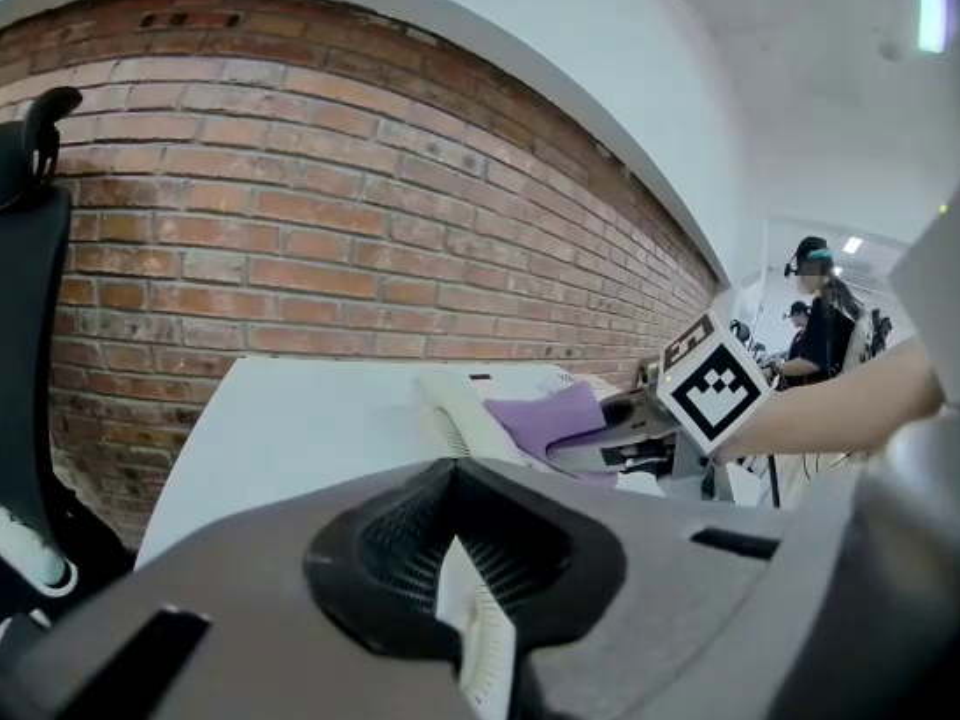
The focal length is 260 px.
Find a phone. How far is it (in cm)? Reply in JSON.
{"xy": [457, 420], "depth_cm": 25.4}
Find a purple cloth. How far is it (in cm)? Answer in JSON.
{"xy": [571, 411], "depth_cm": 23.2}
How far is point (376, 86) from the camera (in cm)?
38.5
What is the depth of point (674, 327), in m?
1.320
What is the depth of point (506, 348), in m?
0.703
